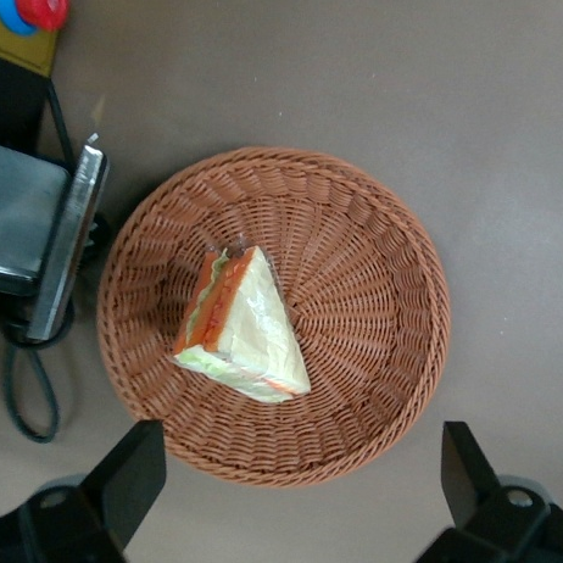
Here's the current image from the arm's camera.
Operator: The black metal block at (16, 228) is on the left or the right of the end effector?
Robot: Left.
Operator: Does the TCP fall short of the black metal block at (16, 228) after 40 centimetres along its heading? Yes or no?
Robot: No.
